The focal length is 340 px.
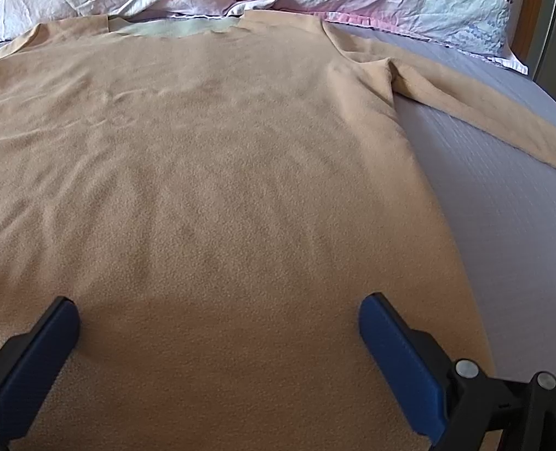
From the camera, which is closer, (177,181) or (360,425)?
(360,425)

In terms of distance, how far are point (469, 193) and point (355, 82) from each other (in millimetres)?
122

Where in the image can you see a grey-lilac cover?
[524, 206]

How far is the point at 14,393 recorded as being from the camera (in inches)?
2.14

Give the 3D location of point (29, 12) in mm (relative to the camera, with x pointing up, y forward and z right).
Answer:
(294, 298, -327)

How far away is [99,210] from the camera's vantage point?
14.2 centimetres

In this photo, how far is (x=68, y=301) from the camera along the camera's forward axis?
3.82 inches

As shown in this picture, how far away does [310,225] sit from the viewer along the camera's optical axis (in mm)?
152

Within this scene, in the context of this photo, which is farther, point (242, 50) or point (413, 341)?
point (242, 50)

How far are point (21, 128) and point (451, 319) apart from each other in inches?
10.96

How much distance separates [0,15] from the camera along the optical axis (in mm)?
283

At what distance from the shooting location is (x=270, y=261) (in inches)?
5.39

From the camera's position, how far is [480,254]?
158 millimetres

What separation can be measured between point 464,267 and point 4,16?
58.2 cm

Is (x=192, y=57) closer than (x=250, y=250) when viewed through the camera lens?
No

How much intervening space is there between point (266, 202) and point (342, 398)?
0.307 feet

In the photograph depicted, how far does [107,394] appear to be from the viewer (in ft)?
0.300

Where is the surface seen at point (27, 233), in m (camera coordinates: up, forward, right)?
(-0.005, 0.126, -0.116)
